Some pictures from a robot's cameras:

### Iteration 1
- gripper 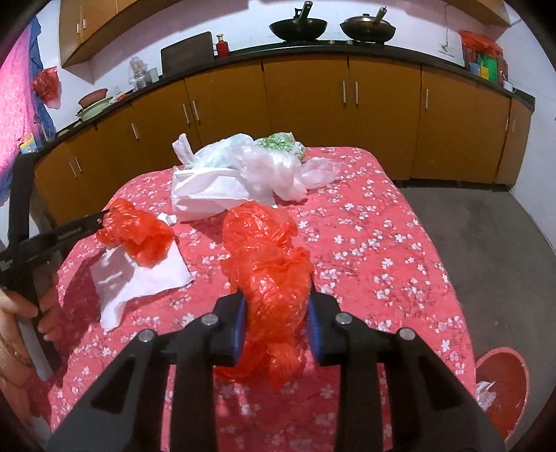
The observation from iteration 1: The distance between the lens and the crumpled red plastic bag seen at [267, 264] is 0.105 meters.

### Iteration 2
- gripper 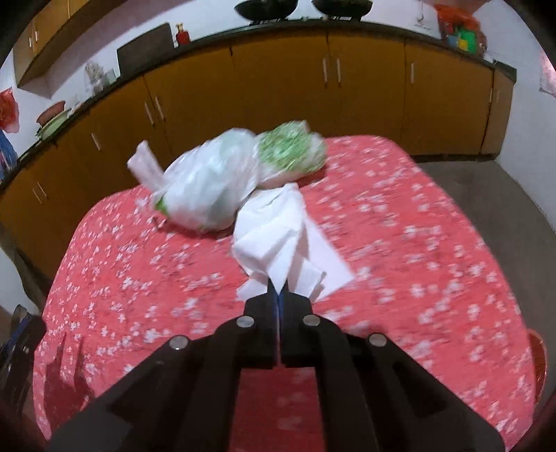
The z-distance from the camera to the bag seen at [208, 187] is 0.151 meters.
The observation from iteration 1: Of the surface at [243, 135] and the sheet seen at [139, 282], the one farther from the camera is the surface at [243, 135].
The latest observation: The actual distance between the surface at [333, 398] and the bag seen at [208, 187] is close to 0.148 meters.
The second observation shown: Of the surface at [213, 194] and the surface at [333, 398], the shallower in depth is the surface at [333, 398].
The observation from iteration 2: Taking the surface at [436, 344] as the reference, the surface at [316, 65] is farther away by 0.561 meters.
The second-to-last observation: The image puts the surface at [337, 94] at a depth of 0.791 meters.
